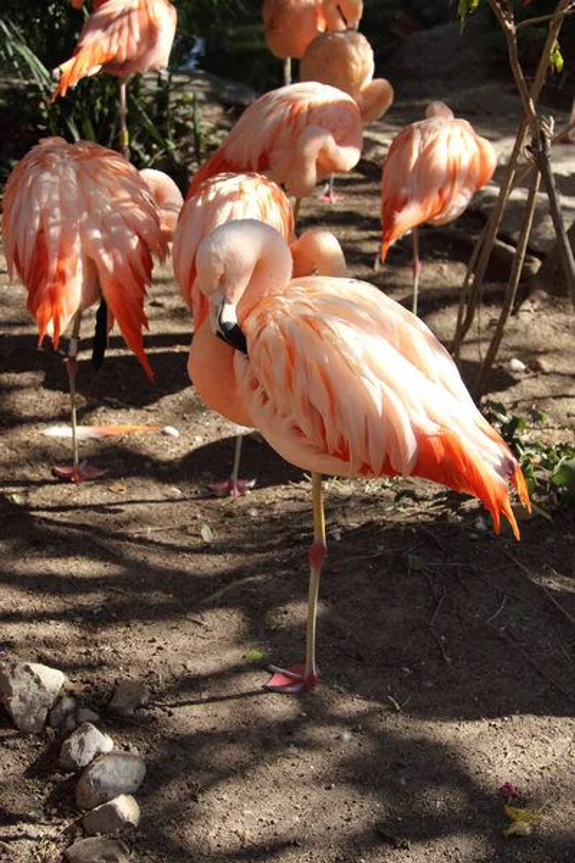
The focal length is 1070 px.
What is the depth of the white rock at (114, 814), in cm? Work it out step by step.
Opposite edges: (81, 824), (140, 808)
Real size ≈ 15.2 cm
Apparent size = √((140 − 81)² + (824 − 808)²) = 61 px
Depth = focal length × real size / apparent size = 1070 × 15.2 / 61 = 266.6 cm
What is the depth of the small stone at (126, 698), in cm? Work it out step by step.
Opposite edges: (110, 698), (149, 698)
Real size ≈ 11.4 cm
Apparent size = 149 − 110 = 39 px
Depth = focal length × real size / apparent size = 1070 × 11.4 / 39 = 312.8 cm
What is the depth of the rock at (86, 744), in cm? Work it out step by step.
Opposite edges: (60, 765), (109, 736)
Real size ≈ 15.6 cm
Apparent size = √((109 − 60)² + (765 − 736)²) = 57 px
Depth = focal length × real size / apparent size = 1070 × 15.6 / 57 = 292.8 cm
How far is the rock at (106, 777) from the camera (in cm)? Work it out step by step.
Opposite edges: (75, 790), (145, 765)
Real size ≈ 19.6 cm
Apparent size = √((145 − 75)² + (790 − 765)²) = 74 px
Depth = focal length × real size / apparent size = 1070 × 19.6 / 74 = 283.4 cm
